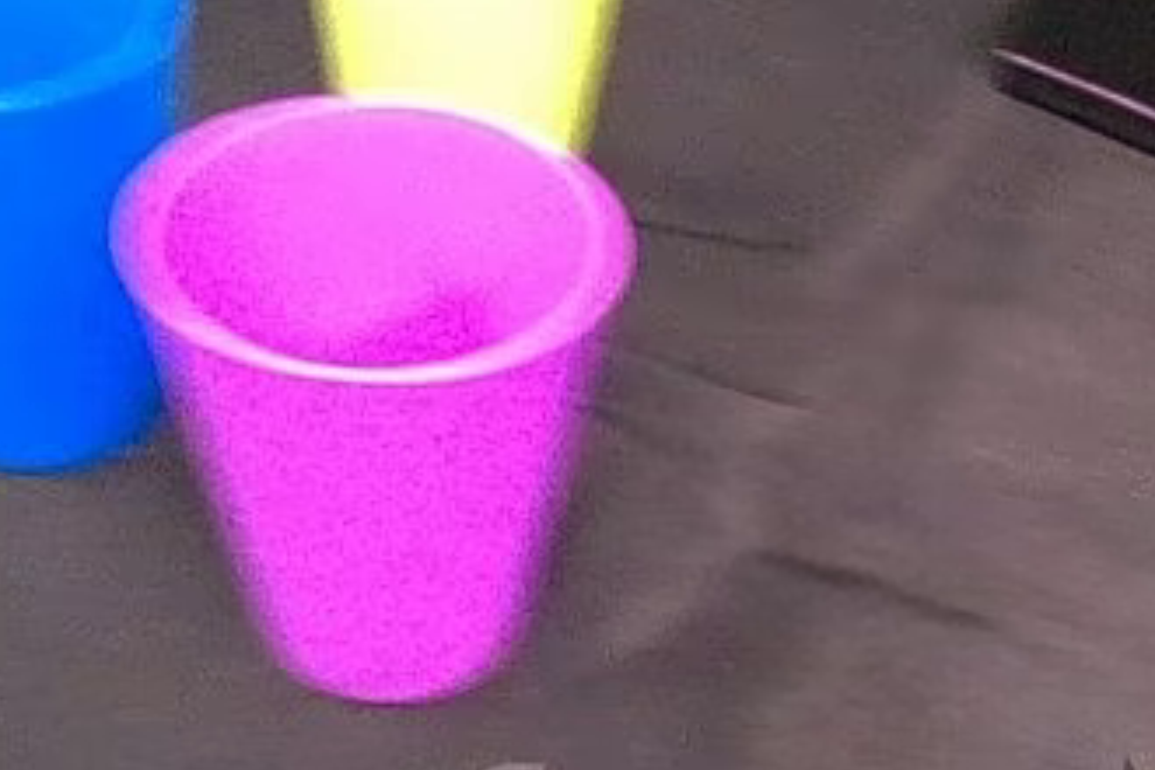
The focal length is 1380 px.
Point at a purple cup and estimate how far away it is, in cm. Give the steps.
Location: (372, 285)
Opposite edges: (259, 620), (414, 107)
Span in the image = sqrt((414 - 259)**2 + (620 - 107)**2) = 536 px
Actual span ~ 8.4 cm
Depth = focal length * actual span / span in the image = 1380 * 8.4 / 536 = 21.6 cm
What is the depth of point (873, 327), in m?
0.322
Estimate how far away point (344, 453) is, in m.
0.173
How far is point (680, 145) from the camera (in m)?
0.363
